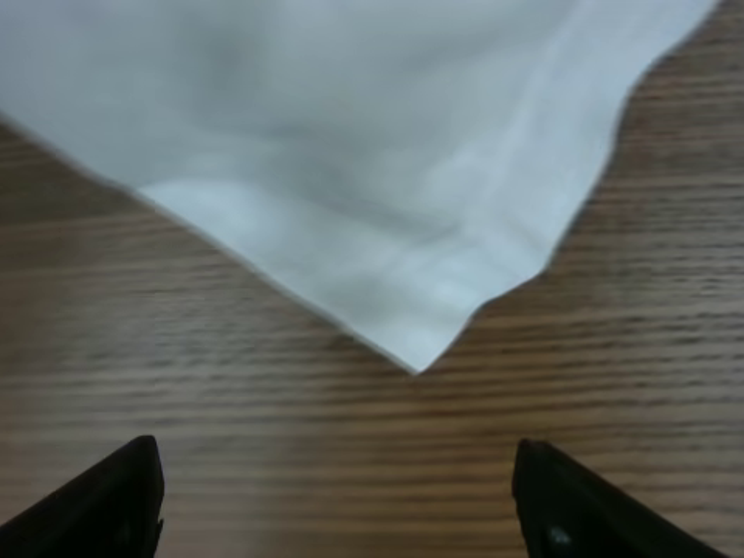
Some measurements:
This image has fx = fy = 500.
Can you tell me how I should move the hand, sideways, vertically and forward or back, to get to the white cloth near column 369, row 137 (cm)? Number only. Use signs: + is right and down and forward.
[0.4, -5.4, 3.8]
